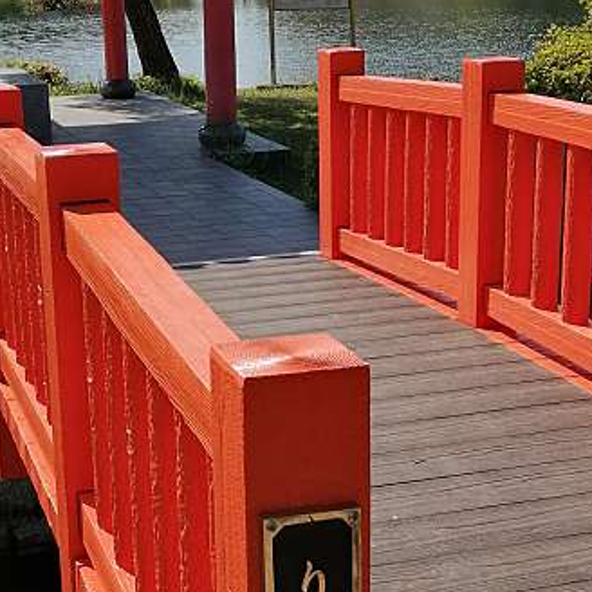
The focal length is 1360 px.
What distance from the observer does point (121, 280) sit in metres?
2.33

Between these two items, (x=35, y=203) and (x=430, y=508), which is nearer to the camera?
(x=35, y=203)

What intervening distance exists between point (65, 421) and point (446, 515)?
113 centimetres

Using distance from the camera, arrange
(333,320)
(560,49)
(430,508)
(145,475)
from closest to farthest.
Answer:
(145,475), (430,508), (333,320), (560,49)

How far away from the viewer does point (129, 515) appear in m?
2.72

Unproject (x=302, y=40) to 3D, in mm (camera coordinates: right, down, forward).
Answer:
(106, -4772, 25664)

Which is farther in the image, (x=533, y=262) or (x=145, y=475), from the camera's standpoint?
(x=533, y=262)

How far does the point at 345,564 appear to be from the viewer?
1781mm

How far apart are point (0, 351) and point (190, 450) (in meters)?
2.44

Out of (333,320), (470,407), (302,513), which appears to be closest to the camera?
(302,513)

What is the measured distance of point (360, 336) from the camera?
17.2 feet

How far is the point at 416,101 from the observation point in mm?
5484

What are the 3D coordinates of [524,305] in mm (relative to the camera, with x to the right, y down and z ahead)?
(820, 37, 4975)

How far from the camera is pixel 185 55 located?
22.6 meters

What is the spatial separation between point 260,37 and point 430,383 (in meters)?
21.6

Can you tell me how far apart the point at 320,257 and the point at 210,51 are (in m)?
3.47

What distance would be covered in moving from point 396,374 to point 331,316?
31.0 inches

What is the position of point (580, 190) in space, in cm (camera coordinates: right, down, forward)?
(92, -34, 450)

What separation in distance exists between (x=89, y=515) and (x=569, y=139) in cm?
215

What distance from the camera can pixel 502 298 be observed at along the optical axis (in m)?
5.11

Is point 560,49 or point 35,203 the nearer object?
point 35,203

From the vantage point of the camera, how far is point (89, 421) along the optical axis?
319 cm

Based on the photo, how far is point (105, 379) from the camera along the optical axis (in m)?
2.70
